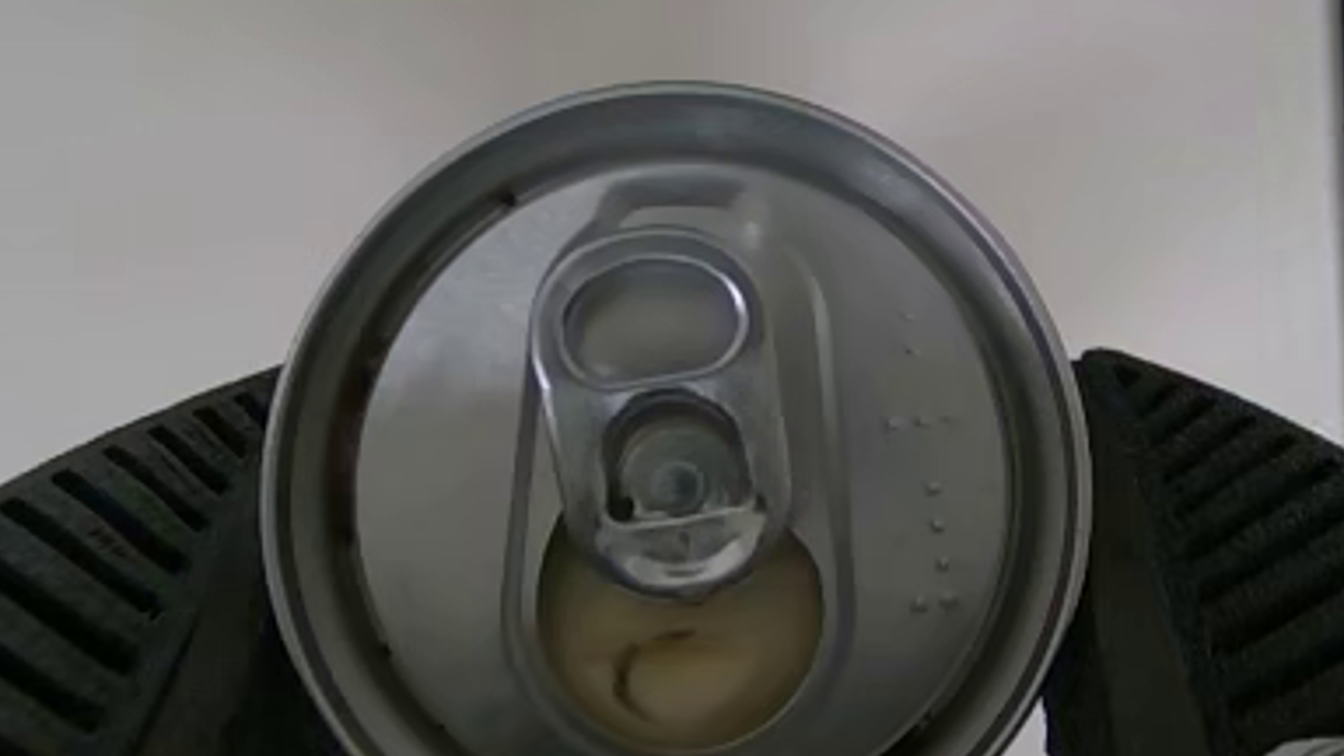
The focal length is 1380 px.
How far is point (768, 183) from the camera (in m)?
0.096
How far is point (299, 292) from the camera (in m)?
0.300
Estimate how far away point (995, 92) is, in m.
0.306
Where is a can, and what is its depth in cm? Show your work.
Position in the image: (680, 446)
Opposite edges: (264, 498), (1086, 498)
Size in the image = 1086 - 264 = 822 px
Real size ~ 5.4 cm
Distance = focal length * real size / size in the image = 1380 * 5.4 / 822 = 9.1 cm
